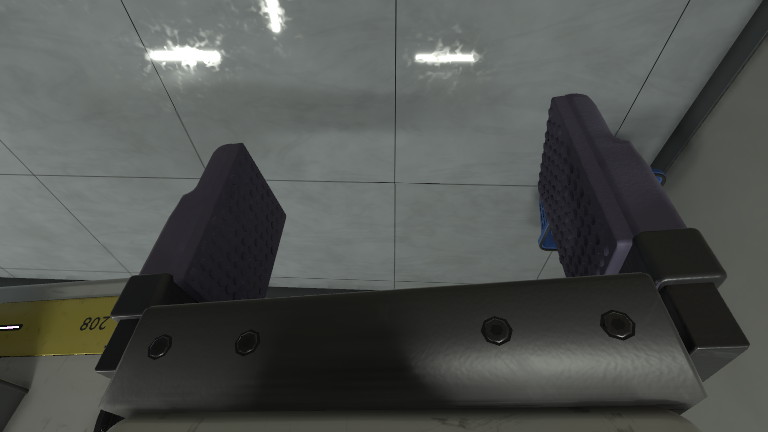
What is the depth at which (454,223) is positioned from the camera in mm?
1800

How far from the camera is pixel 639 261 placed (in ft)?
0.237

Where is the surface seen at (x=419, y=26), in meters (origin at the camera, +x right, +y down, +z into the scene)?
(0.105, -0.559, 1.124)

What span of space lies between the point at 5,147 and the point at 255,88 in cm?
116.1

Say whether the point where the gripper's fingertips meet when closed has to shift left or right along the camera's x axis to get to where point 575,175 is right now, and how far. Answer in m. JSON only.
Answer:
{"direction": "right", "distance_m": 0.042}

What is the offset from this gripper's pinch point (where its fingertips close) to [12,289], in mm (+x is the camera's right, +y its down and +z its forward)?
(-492, 114, 370)

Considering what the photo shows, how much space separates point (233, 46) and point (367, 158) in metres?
0.602

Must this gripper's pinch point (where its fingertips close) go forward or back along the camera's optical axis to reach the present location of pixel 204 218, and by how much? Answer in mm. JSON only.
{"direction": "back", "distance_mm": 27}

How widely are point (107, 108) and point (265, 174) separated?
23.56 inches

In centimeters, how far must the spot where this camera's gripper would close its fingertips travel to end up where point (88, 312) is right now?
48.9

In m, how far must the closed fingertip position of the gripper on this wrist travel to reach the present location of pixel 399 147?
1.364

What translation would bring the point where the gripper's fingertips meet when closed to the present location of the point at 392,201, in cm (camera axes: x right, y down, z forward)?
(3.4, -4.8, 157.5)

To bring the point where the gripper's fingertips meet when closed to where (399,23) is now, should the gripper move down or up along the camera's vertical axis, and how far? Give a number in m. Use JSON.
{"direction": "up", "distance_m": 0.549}

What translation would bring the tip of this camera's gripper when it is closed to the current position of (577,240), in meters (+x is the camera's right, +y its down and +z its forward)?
(0.045, 0.023, -0.032)

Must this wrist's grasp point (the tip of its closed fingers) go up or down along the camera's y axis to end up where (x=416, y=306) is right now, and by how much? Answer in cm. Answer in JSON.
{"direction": "down", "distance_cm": 3.3}

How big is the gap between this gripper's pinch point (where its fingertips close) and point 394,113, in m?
1.274

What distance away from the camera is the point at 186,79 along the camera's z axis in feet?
4.243

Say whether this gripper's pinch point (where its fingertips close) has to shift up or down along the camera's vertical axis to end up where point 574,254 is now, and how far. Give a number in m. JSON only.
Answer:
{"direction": "down", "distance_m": 0.027}

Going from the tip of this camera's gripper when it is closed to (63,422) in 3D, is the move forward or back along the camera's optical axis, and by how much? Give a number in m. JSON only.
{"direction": "forward", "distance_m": 0.233}

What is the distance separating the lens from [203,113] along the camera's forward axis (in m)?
1.395
